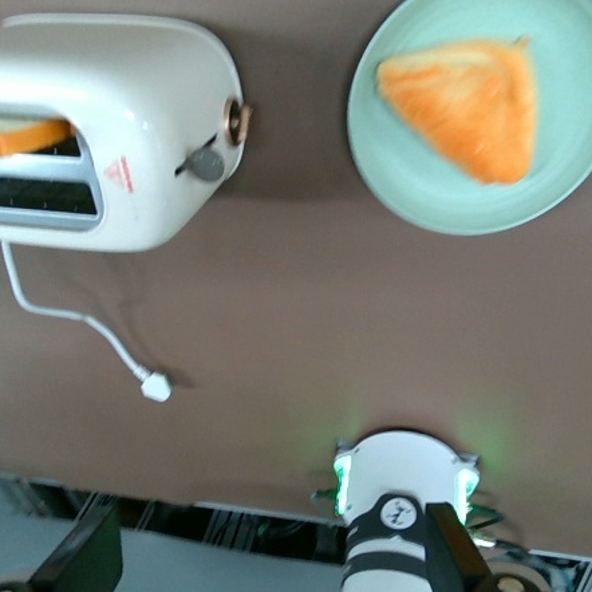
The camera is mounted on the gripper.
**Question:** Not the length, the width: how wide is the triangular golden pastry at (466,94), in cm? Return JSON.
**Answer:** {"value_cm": 10.5}

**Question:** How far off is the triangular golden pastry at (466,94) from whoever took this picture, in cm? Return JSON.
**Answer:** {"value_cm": 36.6}

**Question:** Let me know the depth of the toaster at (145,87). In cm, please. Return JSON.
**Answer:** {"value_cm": 31.8}

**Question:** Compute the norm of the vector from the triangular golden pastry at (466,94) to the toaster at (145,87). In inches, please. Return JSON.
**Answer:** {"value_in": 8.7}

